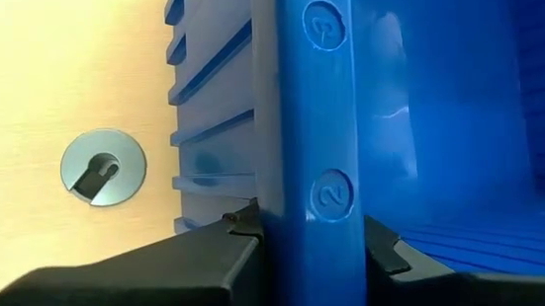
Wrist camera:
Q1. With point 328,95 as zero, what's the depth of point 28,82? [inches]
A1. 9.1

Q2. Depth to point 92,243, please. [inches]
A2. 11.8

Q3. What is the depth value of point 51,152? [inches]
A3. 11.8

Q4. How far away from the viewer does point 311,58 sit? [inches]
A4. 2.8

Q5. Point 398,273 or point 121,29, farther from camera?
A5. point 121,29

